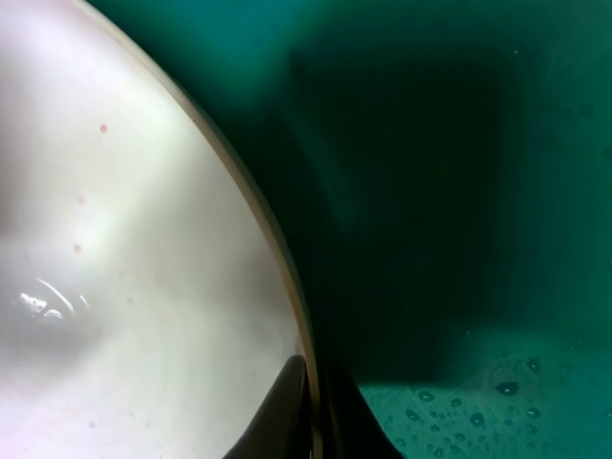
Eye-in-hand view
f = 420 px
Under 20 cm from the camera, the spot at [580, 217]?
Yes
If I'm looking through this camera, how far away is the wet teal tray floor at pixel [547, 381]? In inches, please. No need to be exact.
3 in
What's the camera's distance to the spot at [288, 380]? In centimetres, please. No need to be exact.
8 cm
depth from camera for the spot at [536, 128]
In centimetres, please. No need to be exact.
7 cm
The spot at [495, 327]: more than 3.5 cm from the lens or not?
Yes
